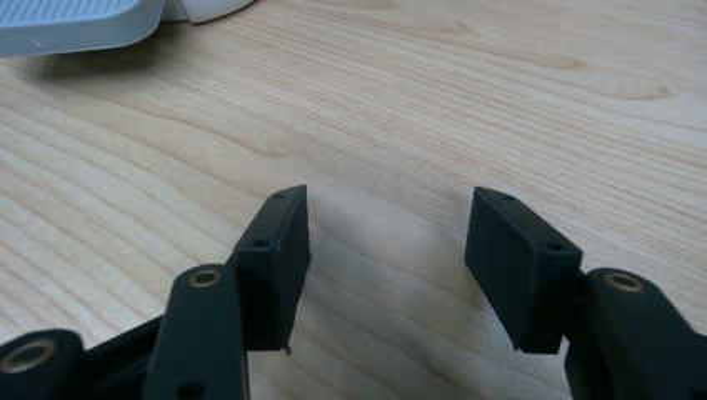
Operator: For the spot at pixel (267, 24) and the spot at pixel (154, 159), which is farther from the camera?
(A) the spot at pixel (154, 159) (B) the spot at pixel (267, 24)
Robot: B
Operator: How much depth separates the spot at pixel (122, 187) from the spot at pixel (626, 62)?
(A) 194 mm (B) 54 mm (C) 102 mm (D) 28 mm
Robot: D
Operator: What distance is the spot at pixel (250, 377) from the camera at?
(A) 93 mm (B) 51 mm (C) 170 mm
Robot: A
